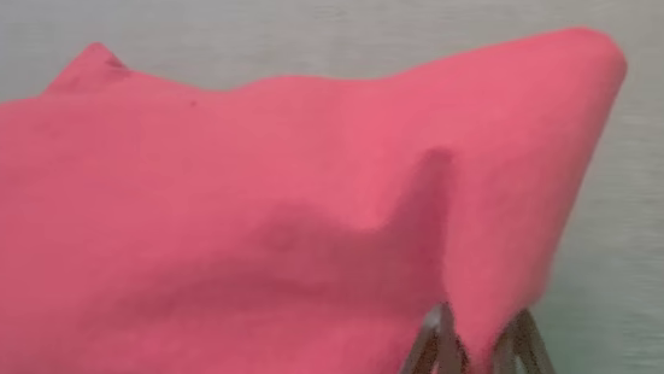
Q1. Out of the spot at pixel <293, 56> and the spot at pixel <634, 205>, which one is the farther away?
(A) the spot at pixel <293, 56>
(B) the spot at pixel <634, 205>
A1. (A) the spot at pixel <293, 56>

Q2. Is it the spot at pixel <642, 357> or the spot at pixel <291, 16> that's farther from the camera?
(A) the spot at pixel <642, 357>
(B) the spot at pixel <291, 16>
A2. (B) the spot at pixel <291, 16>

Q3. I'd like the distance from the camera to the spot at pixel <360, 7>.
(A) 11in
(B) 20in
A3. (A) 11in

Q4. Estimate depth: the spot at pixel <322, 29>.
(A) 11in
(B) 23in
(C) 104in
(D) 49in
A4. (A) 11in

Q5. I want to know how far the spot at pixel <526, 4> is from the camera.
(A) 73in
(B) 38in
(C) 10in
(D) 20in
A5. (C) 10in

